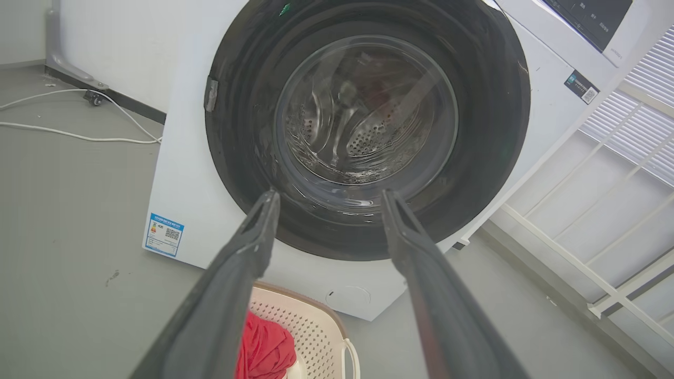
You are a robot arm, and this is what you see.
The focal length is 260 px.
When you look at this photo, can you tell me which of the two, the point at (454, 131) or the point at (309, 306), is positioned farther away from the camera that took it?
the point at (309, 306)
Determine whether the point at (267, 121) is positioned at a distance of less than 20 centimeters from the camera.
no
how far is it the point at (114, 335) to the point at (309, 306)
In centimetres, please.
roughly 36.5 centimeters
